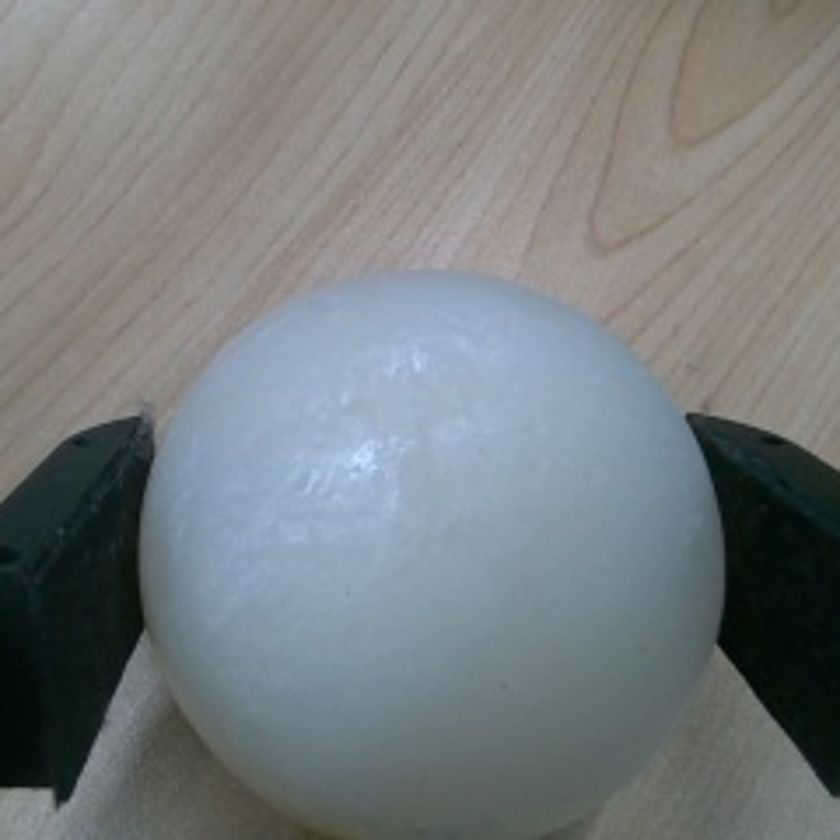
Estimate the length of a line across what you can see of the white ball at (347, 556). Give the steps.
Actual size ≈ 5.9 cm
Opposite edges: (141, 556), (719, 556)
Apparent size = 719 - 141 = 578 px
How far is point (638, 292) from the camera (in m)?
0.128
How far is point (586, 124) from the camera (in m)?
0.140
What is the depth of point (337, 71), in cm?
14.6
